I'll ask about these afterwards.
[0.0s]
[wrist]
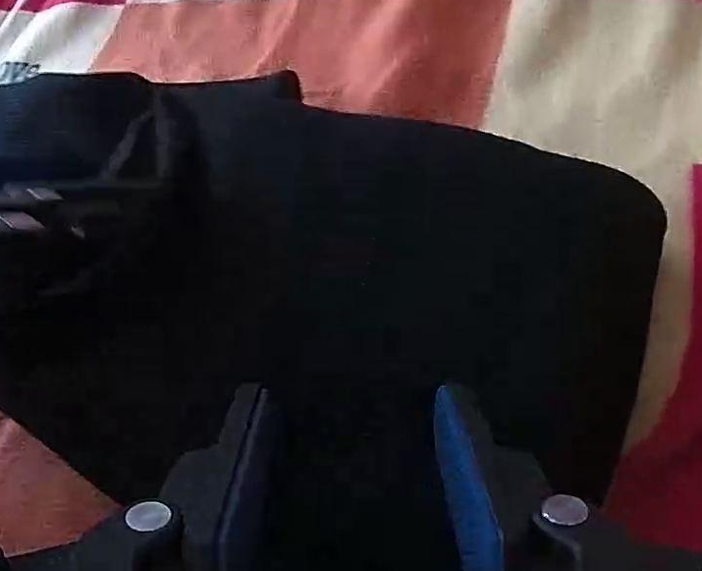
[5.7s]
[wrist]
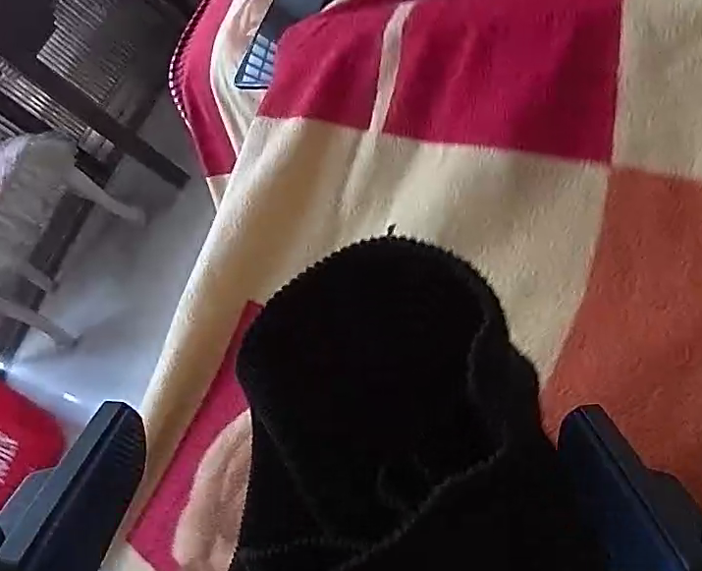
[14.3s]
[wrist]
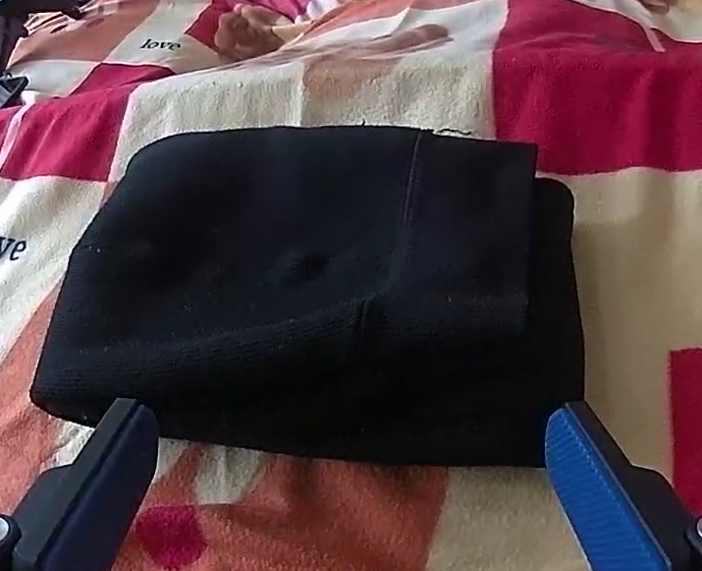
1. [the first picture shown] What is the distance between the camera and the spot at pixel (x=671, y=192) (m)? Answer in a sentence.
The spot at pixel (x=671, y=192) has a depth from the camera of 0.178 m.
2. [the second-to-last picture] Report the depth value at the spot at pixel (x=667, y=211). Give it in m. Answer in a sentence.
The distance from the camera to the spot at pixel (x=667, y=211) comes out to 0.191 m.
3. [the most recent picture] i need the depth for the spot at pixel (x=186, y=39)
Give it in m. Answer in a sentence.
From the lens, the spot at pixel (x=186, y=39) is about 0.695 m away.
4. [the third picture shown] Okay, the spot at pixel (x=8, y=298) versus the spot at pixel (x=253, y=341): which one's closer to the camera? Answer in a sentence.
Comparing the spot at pixel (x=8, y=298) and the spot at pixel (x=253, y=341), the smaller distance from the camera belongs to the spot at pixel (x=253, y=341).
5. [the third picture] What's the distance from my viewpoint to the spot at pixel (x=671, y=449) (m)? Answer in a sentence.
The camera sees the spot at pixel (x=671, y=449) at a depth of 0.188 m.
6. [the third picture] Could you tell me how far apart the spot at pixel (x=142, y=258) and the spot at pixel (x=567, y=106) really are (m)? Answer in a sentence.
Taking depth into account, the spot at pixel (x=142, y=258) and the spot at pixel (x=567, y=106) are 0.216 m apart.
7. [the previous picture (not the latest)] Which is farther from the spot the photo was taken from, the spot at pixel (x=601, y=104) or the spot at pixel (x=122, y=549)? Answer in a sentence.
Comparing the spot at pixel (x=601, y=104) with the spot at pixel (x=122, y=549), the object at greater depth is the spot at pixel (x=122, y=549).
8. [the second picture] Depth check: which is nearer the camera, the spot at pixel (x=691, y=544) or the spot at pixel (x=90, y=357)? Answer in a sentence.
Comparing the spot at pixel (x=691, y=544) and the spot at pixel (x=90, y=357), the smaller distance from the camera belongs to the spot at pixel (x=691, y=544).
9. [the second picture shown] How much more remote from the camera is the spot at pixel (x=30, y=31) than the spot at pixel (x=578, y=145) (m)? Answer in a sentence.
Measured from the camera, the spot at pixel (x=30, y=31) sits behind the spot at pixel (x=578, y=145) by 1.047 m.
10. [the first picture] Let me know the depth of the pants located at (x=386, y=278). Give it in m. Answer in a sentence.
The camera sees the pants located at (x=386, y=278) at a depth of 0.146 m.
